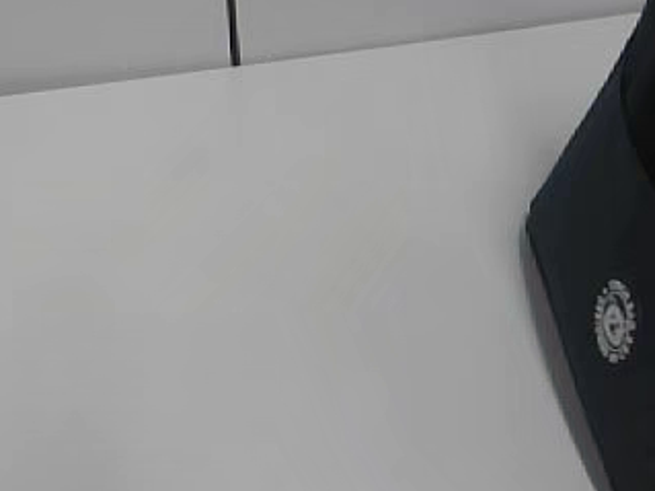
The additional distance from the camera to the spot at pixel (56,46), beyond the spot at pixel (391,461), is 23.6 centimeters.
The z-distance from the camera to the spot at pixel (218,342) is 51.1 centimeters.
The distance from the camera to the spot at pixel (508,23) is 76.4 centimeters.
In the depth comparison of the spot at pixel (374,257) and the spot at pixel (520,416), the closer one is the spot at pixel (520,416).
From where the picture was taken, the spot at pixel (506,101) is about 68.3 centimeters away.
Straight-line distance, the spot at pixel (218,342) to the spot at pixel (374,257): 10.5 centimeters.
